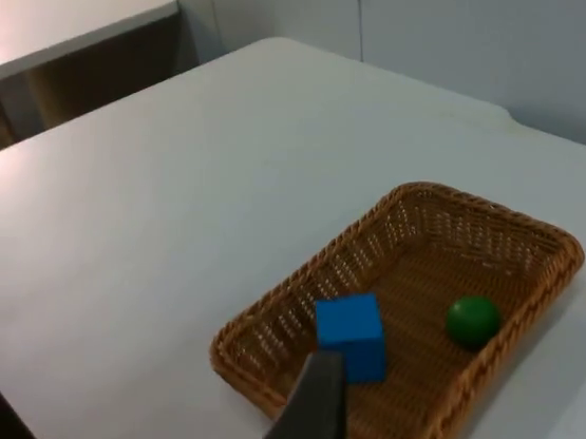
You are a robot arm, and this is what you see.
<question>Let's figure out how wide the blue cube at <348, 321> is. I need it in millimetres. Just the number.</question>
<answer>49</answer>
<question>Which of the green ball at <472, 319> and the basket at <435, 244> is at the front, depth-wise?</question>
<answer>green ball</answer>
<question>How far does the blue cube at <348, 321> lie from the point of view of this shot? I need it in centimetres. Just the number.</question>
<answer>49.9</answer>
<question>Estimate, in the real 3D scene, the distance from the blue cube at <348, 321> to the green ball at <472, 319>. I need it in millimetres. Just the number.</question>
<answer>102</answer>
